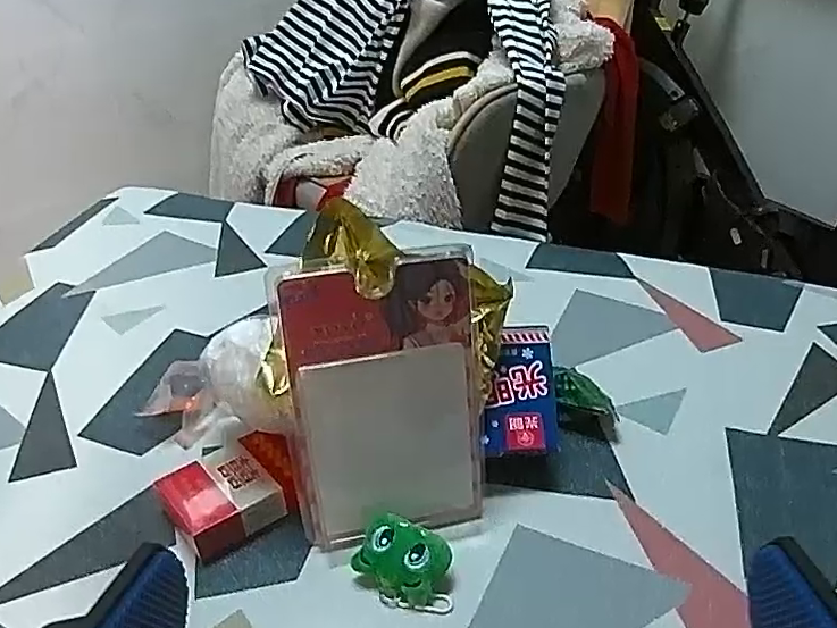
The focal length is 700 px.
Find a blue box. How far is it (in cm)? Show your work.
Position in the image: (522, 403)
Opposite edges: (520, 328), (520, 454)
Size in pixels = 454 - 328 = 126 px
Real size ≈ 7.9 cm
Distance = focal length * real size / size in pixels = 700 * 7.9 / 126 = 43.9 cm
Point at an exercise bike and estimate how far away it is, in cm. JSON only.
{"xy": [686, 209], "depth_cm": 125.9}
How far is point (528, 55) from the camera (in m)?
0.893
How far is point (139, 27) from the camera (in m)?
1.051
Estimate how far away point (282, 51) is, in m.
1.032
